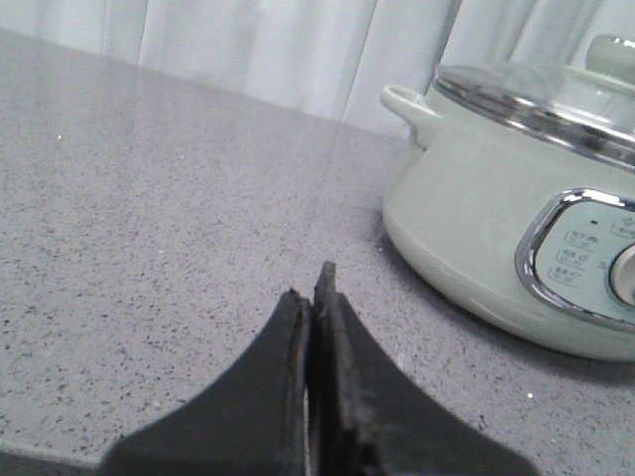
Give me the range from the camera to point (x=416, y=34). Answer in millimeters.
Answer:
700 mm
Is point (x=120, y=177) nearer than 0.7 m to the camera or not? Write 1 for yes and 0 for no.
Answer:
1
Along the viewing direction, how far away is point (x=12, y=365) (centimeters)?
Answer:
21.0 cm
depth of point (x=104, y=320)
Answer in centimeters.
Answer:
24.8 cm
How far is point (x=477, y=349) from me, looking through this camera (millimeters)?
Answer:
312 mm
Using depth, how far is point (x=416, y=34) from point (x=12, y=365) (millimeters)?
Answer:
660 mm
